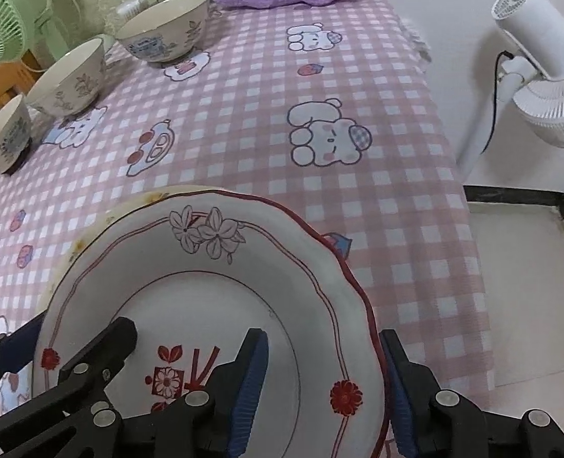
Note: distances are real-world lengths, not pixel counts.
[INFO] est. distance the point at x=255, y=76 to the point at x=435, y=62: 458 mm
[INFO] the point at x=421, y=283 depth estimate: 169 mm
[INFO] camera-to-cream plate at x=138, y=207 distance: 149 mm
